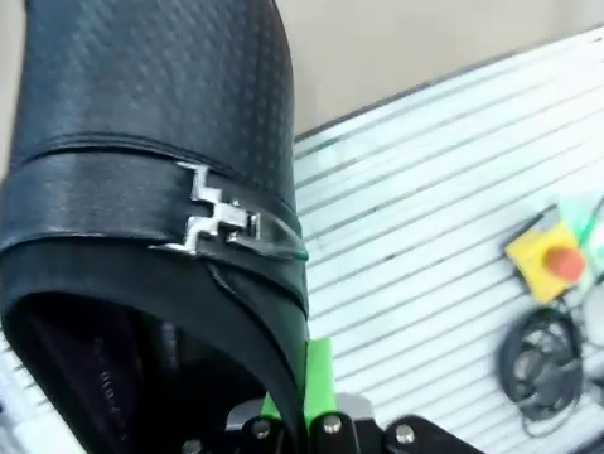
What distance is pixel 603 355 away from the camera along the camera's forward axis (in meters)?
0.558

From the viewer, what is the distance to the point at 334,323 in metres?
0.545

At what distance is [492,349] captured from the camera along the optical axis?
0.560m

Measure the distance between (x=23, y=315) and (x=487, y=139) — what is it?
0.523 metres

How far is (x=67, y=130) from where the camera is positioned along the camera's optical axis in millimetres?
96

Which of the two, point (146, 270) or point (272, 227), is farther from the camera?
point (272, 227)

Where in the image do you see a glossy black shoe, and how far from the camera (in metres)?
(145, 186), 0.097 metres

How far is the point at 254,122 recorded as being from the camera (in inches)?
4.80

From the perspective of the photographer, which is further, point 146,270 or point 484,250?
point 484,250

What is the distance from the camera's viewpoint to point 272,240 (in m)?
0.115

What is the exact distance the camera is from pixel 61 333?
0.109m

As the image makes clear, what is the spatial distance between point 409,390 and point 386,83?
39.6 centimetres

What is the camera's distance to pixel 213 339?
0.312 ft

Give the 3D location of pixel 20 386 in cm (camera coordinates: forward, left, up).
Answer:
(54.4, 40.6, -22.7)

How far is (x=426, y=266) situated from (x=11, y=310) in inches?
19.62

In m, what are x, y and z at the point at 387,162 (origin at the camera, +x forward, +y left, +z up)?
(0.513, -0.098, 0.074)

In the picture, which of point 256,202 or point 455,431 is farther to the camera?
point 455,431

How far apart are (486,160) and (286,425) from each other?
485mm
